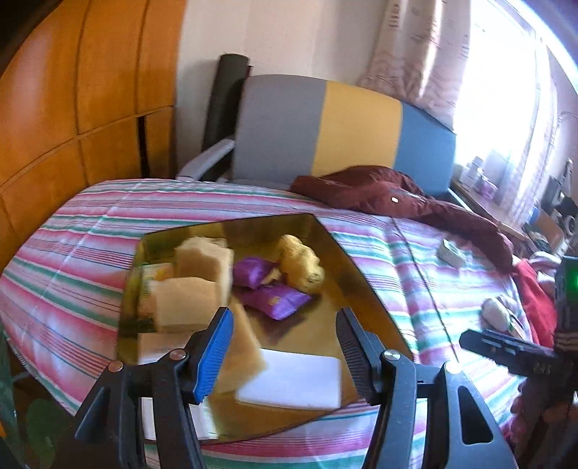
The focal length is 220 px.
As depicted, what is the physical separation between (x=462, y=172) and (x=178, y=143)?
74.85 inches

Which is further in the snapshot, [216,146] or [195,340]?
[216,146]

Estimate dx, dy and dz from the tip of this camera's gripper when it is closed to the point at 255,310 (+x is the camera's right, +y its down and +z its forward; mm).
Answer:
(-35, 37, 137)

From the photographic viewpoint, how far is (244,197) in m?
0.48

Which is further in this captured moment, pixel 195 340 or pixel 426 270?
pixel 426 270

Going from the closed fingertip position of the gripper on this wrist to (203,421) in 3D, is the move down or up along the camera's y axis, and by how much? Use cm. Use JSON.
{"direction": "down", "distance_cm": 8.9}

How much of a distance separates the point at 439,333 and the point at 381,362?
28.4cm

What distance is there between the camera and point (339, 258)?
0.994 feet

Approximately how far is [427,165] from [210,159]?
1.00 meters

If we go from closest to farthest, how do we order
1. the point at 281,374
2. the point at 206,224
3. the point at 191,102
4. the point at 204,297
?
the point at 204,297, the point at 281,374, the point at 206,224, the point at 191,102

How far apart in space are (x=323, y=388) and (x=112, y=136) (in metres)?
1.10

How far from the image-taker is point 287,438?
0.16 m

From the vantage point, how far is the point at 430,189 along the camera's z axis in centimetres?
93.4

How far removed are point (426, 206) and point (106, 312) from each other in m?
0.71

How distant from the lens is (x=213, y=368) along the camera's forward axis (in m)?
0.08

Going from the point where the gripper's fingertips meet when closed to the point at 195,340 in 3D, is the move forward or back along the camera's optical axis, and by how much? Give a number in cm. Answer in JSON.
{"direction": "back", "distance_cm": 4.5}

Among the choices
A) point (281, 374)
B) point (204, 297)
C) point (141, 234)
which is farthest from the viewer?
point (141, 234)

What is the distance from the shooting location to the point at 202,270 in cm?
22.8

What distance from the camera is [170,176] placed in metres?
1.23

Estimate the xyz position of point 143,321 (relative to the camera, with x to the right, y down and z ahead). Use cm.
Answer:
(-16.1, 7.9, 20.8)

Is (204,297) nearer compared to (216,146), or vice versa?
(204,297)

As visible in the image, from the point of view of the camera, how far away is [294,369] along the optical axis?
0.20 meters

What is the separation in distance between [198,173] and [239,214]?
342mm

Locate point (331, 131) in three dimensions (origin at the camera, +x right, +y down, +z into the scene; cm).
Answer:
(21.0, -53.7, 87.4)

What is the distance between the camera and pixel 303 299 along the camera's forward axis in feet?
0.85

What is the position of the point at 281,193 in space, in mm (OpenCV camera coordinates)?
(-7, -139, 514)

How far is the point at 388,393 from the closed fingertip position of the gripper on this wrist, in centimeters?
8.3
